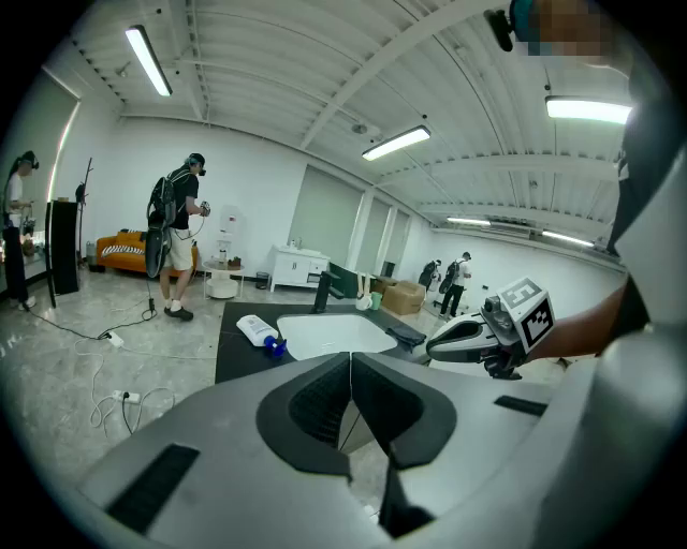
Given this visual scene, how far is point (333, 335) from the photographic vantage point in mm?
611

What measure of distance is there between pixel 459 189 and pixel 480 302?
127.26 inches

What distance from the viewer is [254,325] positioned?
0.402 meters

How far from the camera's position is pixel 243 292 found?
7.690 feet

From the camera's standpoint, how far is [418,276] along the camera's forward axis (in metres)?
5.493

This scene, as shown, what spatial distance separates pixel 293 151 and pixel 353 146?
118.1cm

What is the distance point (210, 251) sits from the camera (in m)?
2.382

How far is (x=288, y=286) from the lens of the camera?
321.6 cm

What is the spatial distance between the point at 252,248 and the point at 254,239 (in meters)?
0.166

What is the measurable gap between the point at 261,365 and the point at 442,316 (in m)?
4.312

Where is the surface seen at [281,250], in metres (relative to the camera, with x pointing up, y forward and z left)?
(0.400, 2.633, 1.096)

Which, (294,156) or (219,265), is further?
(294,156)

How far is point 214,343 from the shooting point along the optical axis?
1143 millimetres

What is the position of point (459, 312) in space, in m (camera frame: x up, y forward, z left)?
(-1.097, 3.974, -3.203)

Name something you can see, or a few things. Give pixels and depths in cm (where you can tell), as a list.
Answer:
- sink (334,334): 62.0 cm
- backpack (163,201)
- bottle (256,331): 38.0 cm

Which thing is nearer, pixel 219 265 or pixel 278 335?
pixel 278 335

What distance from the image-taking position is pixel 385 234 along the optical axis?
4.483 metres

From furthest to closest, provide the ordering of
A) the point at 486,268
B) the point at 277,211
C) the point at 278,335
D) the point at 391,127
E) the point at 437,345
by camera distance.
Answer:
the point at 486,268, the point at 277,211, the point at 391,127, the point at 278,335, the point at 437,345
